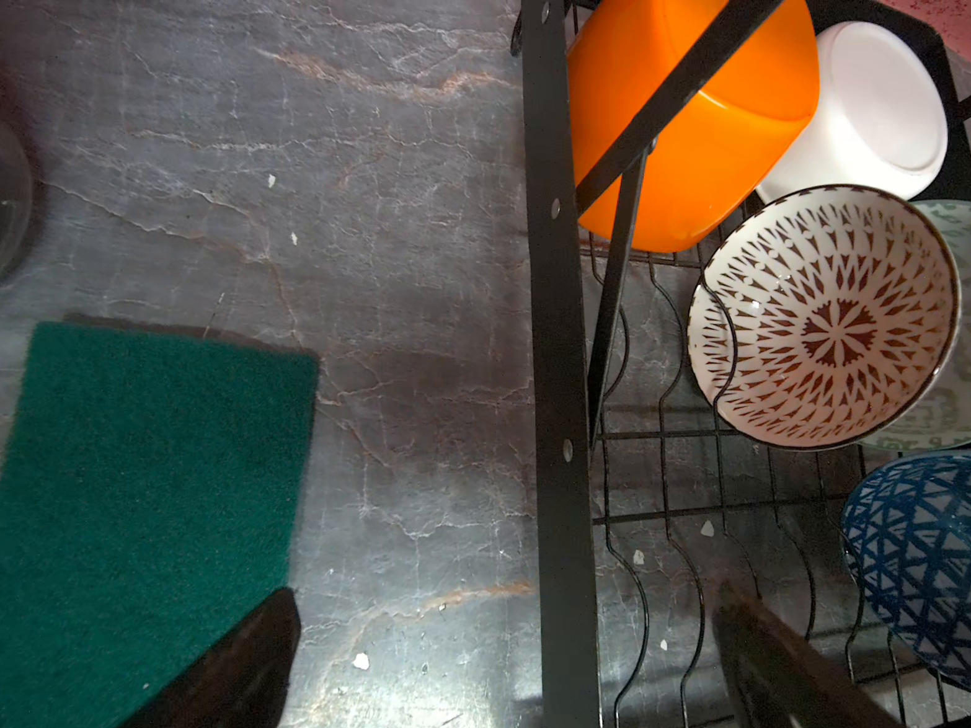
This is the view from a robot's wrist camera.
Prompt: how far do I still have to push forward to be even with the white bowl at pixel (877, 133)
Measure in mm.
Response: 187

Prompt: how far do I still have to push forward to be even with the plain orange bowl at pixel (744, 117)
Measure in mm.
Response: 120

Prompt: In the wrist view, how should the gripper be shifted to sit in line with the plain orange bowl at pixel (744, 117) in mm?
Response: 93 right, 97 up

